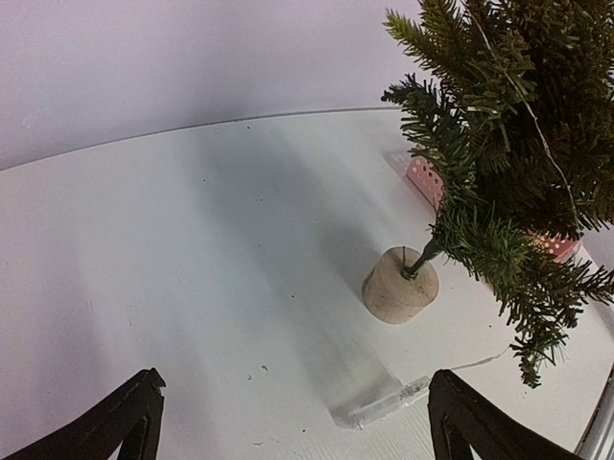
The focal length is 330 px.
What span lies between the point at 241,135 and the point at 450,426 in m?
0.474

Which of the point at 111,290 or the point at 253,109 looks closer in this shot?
the point at 111,290

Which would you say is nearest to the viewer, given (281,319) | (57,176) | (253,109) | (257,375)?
(257,375)

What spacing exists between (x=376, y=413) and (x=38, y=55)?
558 mm

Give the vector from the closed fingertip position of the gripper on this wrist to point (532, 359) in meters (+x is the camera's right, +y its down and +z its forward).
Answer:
(0.127, 0.020, 0.042)

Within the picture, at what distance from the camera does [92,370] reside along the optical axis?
23.7 centimetres

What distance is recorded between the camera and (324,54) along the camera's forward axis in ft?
1.684

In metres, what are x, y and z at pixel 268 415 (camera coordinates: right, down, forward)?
(-0.026, 0.169, 0.255)

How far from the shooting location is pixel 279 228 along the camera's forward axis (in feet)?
1.285

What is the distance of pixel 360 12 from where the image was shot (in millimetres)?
470

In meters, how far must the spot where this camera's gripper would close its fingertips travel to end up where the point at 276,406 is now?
0.203

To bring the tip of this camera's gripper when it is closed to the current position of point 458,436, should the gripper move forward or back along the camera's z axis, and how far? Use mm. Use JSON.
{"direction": "back", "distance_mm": 17}

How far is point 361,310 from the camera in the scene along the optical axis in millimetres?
345

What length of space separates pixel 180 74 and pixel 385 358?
0.456 metres

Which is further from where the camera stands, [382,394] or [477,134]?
[382,394]

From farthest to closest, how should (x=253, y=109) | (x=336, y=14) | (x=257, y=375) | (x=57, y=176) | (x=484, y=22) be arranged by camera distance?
(x=253, y=109), (x=336, y=14), (x=57, y=176), (x=257, y=375), (x=484, y=22)

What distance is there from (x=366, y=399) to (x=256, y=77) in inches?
18.76

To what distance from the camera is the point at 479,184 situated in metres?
0.173

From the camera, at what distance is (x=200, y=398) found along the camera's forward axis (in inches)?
9.89

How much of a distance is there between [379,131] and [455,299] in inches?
13.73

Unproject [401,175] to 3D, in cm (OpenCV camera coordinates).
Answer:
(17.1, -8.1, 51.8)

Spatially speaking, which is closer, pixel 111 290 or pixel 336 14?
pixel 111 290

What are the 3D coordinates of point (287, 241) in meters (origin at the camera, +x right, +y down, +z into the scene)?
(-0.012, 0.019, 0.383)

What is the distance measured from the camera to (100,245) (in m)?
0.317

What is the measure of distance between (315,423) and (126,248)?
0.264 meters

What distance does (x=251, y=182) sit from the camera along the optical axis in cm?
42.9

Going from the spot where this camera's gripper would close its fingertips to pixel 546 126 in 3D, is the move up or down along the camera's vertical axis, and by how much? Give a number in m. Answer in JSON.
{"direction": "up", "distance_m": 0.100}
